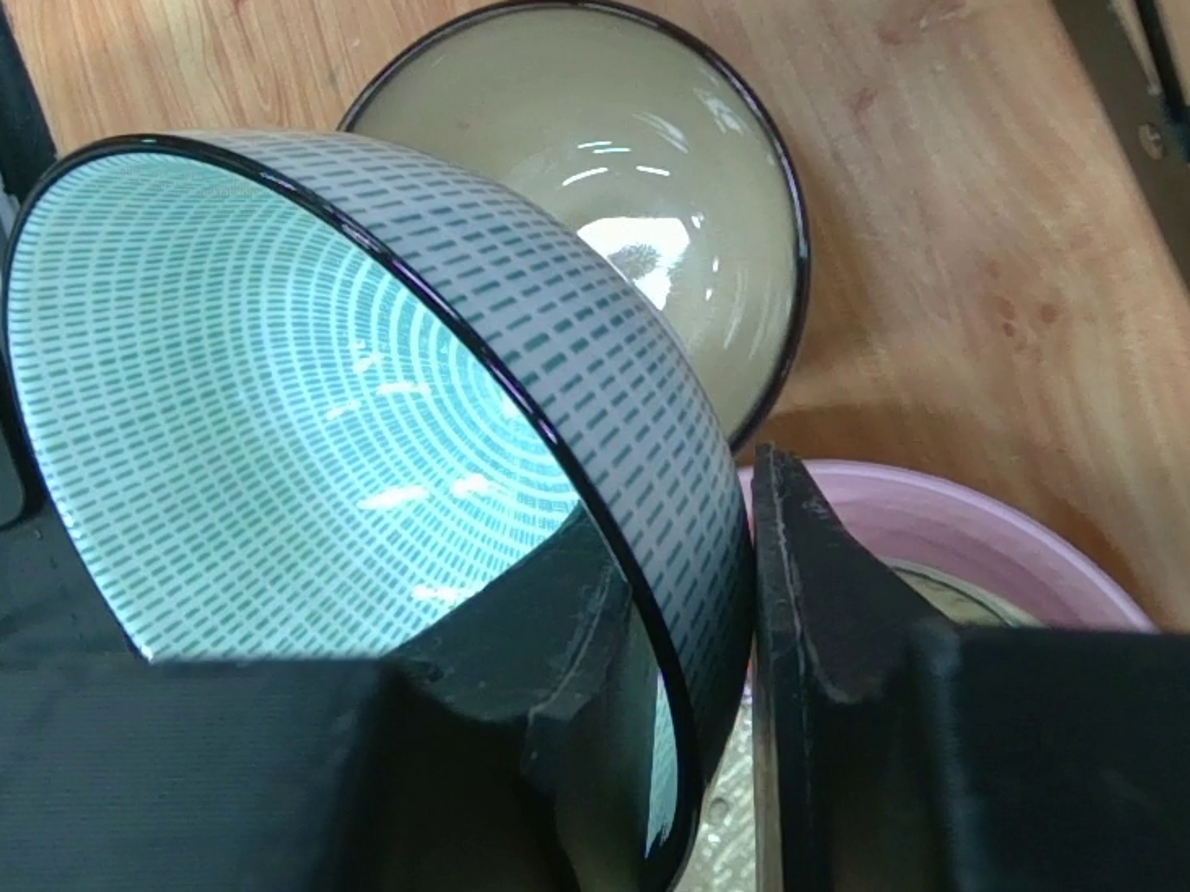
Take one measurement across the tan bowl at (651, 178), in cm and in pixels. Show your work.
Real size ≈ 11.4 cm
Edges: (447, 23), (804, 319)
Size in pixels = sqrt((804 - 447)^2 + (319 - 23)^2) = 464 px
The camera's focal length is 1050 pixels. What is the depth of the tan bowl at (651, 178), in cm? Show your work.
Depth = focal length * real size / size in pixels = 1050 * 11.4 / 464 = 25.8 cm
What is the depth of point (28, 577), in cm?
36.6
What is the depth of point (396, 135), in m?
0.266
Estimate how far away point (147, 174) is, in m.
0.131
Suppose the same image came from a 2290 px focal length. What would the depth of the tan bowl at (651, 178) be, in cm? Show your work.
Depth = focal length * real size / size in pixels = 2290 * 11.4 / 464 = 56.3 cm
